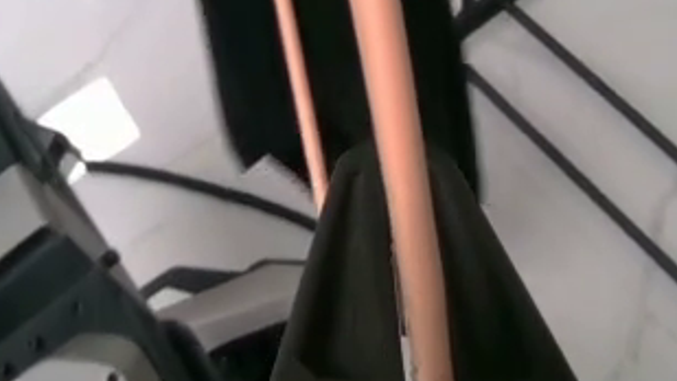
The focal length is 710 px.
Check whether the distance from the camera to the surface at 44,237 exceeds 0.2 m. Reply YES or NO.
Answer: YES
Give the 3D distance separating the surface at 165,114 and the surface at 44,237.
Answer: 90.7 cm
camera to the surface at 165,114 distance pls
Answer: 131.7 cm
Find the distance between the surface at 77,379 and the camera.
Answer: 41.3 cm
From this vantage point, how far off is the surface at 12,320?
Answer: 44.5 cm
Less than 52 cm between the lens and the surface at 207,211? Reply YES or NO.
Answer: NO
